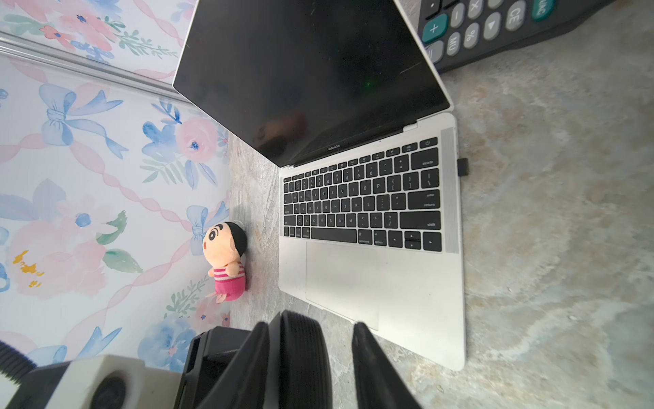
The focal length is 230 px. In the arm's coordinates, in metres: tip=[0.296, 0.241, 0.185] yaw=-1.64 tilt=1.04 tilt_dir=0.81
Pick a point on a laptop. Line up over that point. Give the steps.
Laptop: at (316, 77)
Spot straight below the gripper: (474, 283)
Error right in the image ~ -0.089 m
Error up in the image ~ 0.183 m
Image right, in the arm's axes = (cos(yaw), sin(yaw)) = (cos(-1.64), sin(-1.64)) = (-0.069, -0.998)
Image up, in the arm's axes = (-sin(yaw), cos(yaw)) = (0.998, -0.069)
Move = error right * image right + error up * image up = -0.089 * (-0.069, -0.998) + 0.183 * (0.998, -0.069) = (0.189, 0.076) m
Target = tip + move = (0.296, 0.241) + (0.189, 0.076) = (0.485, 0.317) m
Distance to move = sqrt(0.189**2 + 0.076**2) = 0.204 m
Already lined up (within 0.02 m)? 0.204 >= 0.02, so no
